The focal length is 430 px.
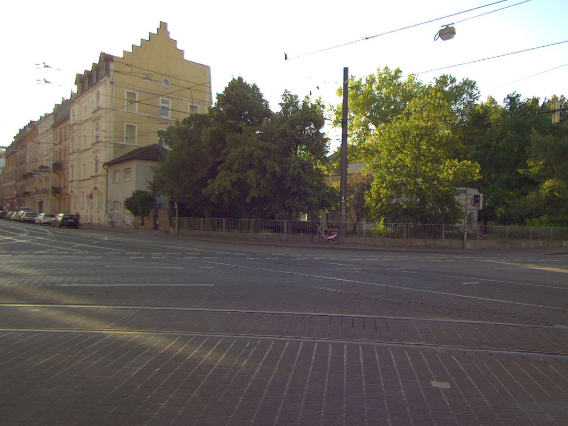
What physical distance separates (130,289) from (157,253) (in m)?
7.41

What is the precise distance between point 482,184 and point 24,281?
155ft

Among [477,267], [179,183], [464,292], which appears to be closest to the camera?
[464,292]

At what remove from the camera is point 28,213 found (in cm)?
6074

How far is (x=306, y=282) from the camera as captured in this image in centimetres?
961

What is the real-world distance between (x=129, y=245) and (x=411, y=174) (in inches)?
632

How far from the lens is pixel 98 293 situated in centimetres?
773

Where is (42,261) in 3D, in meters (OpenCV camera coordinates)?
(-6.40, 1.25, 11.84)

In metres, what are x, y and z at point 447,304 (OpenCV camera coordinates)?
(2.98, 1.59, 7.52)

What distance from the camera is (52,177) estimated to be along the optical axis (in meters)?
69.7

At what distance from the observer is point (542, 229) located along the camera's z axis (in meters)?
28.8

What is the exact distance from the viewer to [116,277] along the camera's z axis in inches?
375

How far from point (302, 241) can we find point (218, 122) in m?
13.0

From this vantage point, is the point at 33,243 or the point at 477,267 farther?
the point at 33,243

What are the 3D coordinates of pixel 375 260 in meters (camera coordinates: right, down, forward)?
(3.18, 1.59, 14.61)

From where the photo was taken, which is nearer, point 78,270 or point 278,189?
point 78,270

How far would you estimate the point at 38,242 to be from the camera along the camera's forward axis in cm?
1882

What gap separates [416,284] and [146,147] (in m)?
37.7

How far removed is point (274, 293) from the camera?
8101mm

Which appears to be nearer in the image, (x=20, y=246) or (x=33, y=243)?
(x=20, y=246)

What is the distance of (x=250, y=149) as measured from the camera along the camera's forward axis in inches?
1103

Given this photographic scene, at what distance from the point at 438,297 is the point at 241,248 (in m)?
11.4

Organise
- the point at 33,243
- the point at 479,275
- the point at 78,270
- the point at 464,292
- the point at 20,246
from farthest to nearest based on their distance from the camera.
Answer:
the point at 33,243 > the point at 20,246 > the point at 479,275 > the point at 78,270 > the point at 464,292
